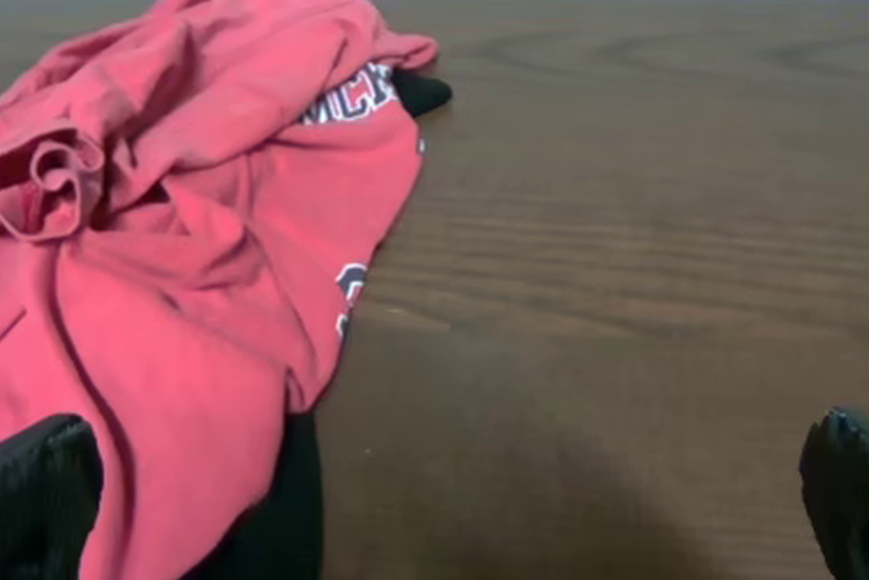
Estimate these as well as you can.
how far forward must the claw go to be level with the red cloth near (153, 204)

18.4 centimeters

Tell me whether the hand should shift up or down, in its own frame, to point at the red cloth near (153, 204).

Down

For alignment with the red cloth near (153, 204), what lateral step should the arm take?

Left by 11.5 centimeters

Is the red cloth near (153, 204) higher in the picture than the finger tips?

Yes

